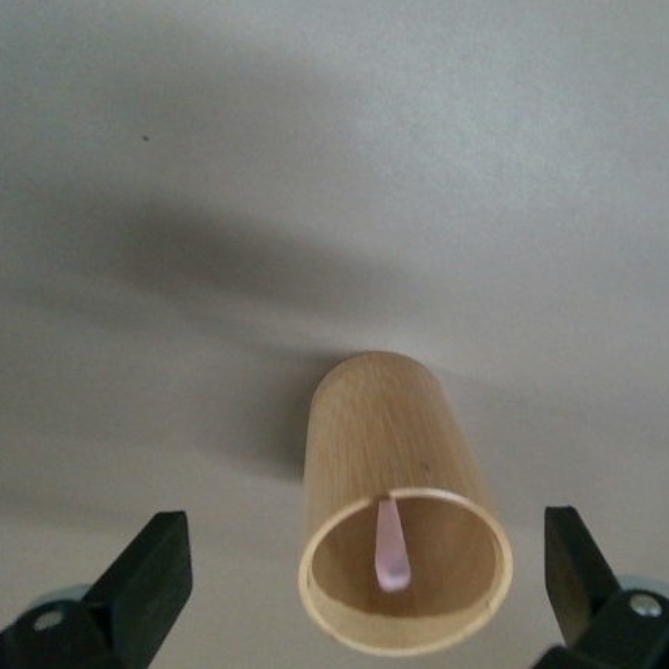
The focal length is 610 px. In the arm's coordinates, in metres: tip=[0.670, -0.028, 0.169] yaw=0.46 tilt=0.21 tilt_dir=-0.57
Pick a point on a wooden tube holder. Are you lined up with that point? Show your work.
Wooden tube holder: pixel (385, 438)
Where the gripper would land: (350, 321)
Error right in the image ≈ 0.012 m
Error up in the image ≈ -0.024 m
Image right, in the arm's axes = (cos(yaw), sin(yaw)) = (cos(0.46), sin(0.46)) = (0.896, 0.444)
Image up, in the arm's axes = (-sin(yaw), cos(yaw)) = (-0.444, 0.896)
Move = error right · image right + error up · image up = 0.012 · (0.896, 0.444) + (-0.024) · (-0.444, 0.896) = (0.021, -0.016) m
Goal = tip + move = (0.670, -0.028) + (0.021, -0.016) = (0.691, -0.044) m
Length of the move = √(0.021² + (-0.016)²) = 0.026 m
Lined up (within 0.02 m)? 0.026 ≥ 0.02, so no
